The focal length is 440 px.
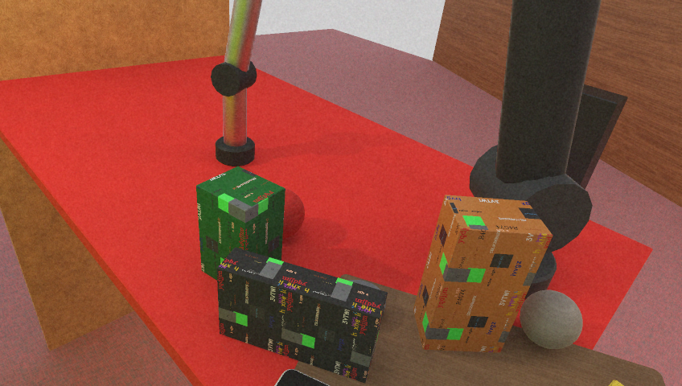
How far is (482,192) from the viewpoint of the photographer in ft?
1.938

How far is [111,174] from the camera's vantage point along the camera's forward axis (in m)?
0.740

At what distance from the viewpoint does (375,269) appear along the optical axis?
60.9cm

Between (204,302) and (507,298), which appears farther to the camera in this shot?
(204,302)

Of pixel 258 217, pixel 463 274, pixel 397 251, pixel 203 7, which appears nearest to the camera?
pixel 463 274

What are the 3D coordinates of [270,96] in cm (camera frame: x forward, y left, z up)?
(115.1, 18.4, 25.3)

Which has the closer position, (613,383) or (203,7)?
(613,383)

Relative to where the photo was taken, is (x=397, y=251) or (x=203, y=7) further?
(x=203, y=7)

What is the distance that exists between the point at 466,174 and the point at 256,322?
57.9 cm

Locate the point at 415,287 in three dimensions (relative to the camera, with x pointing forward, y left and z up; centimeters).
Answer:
(58.8, -9.9, -12.6)

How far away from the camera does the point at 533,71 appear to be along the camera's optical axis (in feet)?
1.514

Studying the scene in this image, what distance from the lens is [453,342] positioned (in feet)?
1.624

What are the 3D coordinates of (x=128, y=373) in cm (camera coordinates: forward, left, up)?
(140.5, 67.8, -57.5)

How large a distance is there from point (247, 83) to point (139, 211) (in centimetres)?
27.3

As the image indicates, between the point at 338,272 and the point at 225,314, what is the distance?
177 mm

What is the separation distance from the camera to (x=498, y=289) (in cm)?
45.4

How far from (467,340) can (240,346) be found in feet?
0.825

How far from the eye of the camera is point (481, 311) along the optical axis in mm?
471

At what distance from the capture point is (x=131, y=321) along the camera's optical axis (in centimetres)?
158.0

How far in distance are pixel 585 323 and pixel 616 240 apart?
248 millimetres

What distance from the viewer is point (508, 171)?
54.0 cm

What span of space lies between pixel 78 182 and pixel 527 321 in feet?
2.253

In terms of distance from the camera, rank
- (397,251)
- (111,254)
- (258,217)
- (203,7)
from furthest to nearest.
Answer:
1. (203,7)
2. (397,251)
3. (111,254)
4. (258,217)
